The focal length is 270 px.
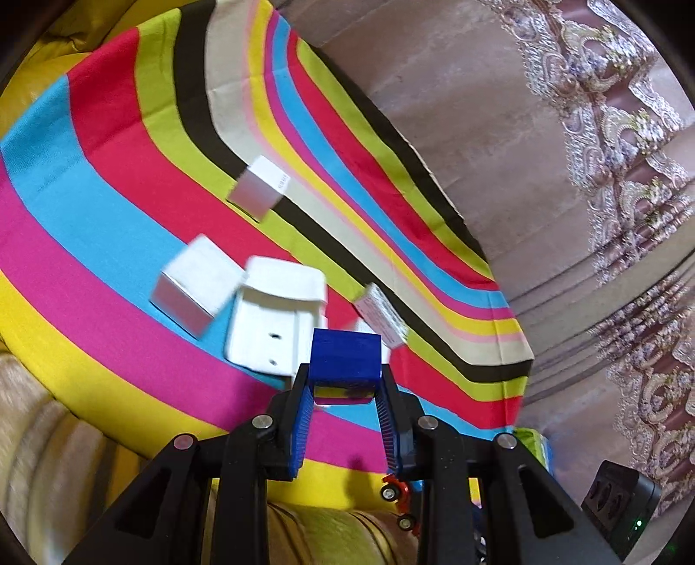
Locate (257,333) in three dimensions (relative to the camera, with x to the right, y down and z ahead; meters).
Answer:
(-0.059, 0.024, 0.176)

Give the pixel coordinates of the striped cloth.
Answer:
[108, 204]

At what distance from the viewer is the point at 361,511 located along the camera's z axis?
0.157 meters

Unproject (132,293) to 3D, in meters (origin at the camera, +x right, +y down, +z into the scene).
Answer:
(-0.125, -0.003, 0.122)

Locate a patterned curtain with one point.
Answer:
(608, 174)

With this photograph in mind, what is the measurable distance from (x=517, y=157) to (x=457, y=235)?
0.864ft

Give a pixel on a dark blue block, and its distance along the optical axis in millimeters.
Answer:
[347,353], 99 millimeters

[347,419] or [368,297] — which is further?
[368,297]

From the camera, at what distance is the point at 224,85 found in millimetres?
207

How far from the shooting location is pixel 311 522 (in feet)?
0.364

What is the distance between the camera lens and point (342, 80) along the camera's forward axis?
40.3 centimetres

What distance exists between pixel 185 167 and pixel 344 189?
309mm

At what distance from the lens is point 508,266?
0.671 meters

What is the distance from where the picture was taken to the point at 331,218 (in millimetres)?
358

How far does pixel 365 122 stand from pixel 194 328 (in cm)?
50.9

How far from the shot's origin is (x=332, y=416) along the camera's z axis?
20.0 cm

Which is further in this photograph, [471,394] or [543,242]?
[543,242]

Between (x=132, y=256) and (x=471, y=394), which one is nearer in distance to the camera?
(x=132, y=256)

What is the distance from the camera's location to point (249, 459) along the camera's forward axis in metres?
0.060

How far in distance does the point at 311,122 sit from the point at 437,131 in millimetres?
271
